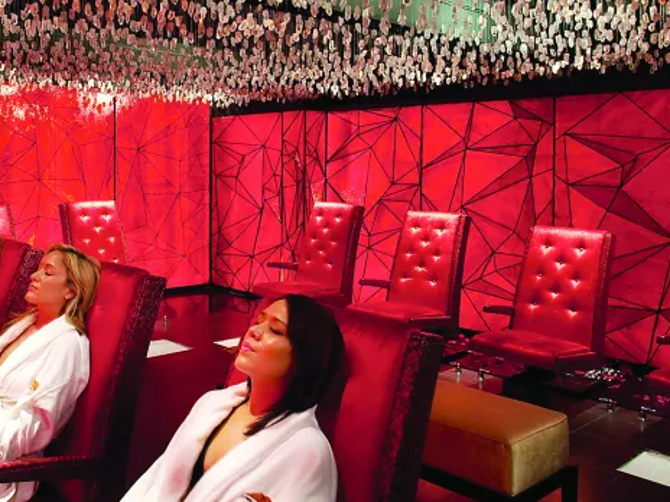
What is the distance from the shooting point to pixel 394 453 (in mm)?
1464

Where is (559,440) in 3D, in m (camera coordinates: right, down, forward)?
(0.79, 0.69, 2.74)

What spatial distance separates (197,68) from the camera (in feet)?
22.0

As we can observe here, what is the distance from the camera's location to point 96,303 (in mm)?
2237

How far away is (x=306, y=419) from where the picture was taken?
1504 millimetres

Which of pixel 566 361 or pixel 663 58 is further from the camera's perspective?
pixel 663 58

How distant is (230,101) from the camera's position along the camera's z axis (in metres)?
8.84

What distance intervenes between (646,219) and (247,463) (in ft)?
18.0

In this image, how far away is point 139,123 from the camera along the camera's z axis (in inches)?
331

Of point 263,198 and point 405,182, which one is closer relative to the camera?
point 405,182

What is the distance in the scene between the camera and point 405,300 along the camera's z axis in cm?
478

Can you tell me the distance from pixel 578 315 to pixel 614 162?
248cm

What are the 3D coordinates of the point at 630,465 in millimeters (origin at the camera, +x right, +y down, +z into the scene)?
(1450, 1080, 3868)

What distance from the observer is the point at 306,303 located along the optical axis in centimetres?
160

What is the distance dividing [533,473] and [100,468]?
1537 mm

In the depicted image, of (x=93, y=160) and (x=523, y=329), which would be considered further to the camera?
(x=93, y=160)

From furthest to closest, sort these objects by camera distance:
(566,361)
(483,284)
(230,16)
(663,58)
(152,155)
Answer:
(152,155) → (483,284) → (663,58) → (230,16) → (566,361)

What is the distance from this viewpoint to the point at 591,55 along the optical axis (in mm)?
5805

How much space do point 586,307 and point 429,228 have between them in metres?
1.10

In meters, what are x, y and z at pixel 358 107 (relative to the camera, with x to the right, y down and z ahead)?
(0.23, -1.64, 7.75)

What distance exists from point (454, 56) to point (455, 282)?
235 centimetres

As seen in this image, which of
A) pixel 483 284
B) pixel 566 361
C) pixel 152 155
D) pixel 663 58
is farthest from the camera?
pixel 152 155

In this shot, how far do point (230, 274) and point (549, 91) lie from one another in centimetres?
479
